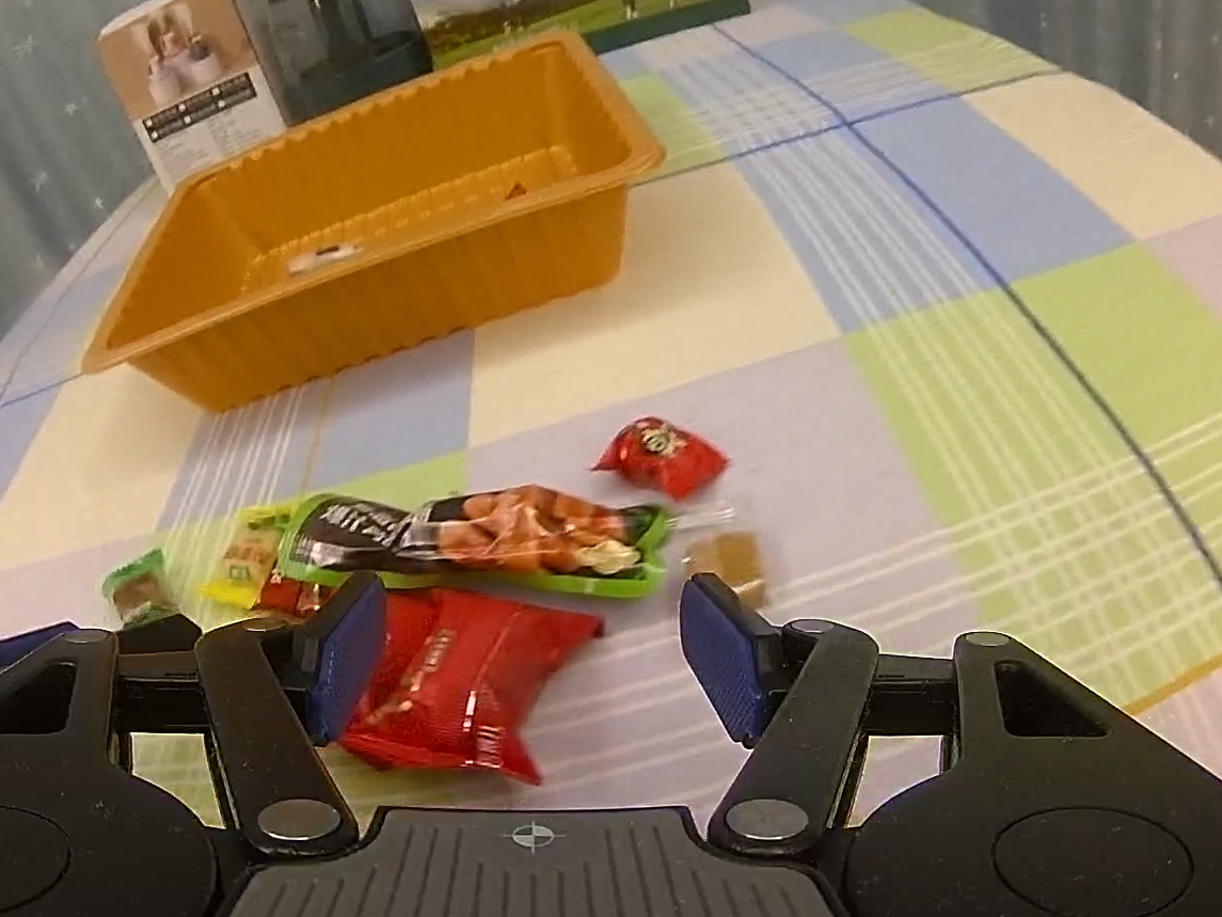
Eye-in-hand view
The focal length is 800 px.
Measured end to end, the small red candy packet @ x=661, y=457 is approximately 3.5 cm.
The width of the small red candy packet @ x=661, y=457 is 2.2 cm.
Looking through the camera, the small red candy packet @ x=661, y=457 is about 24.8 cm away.
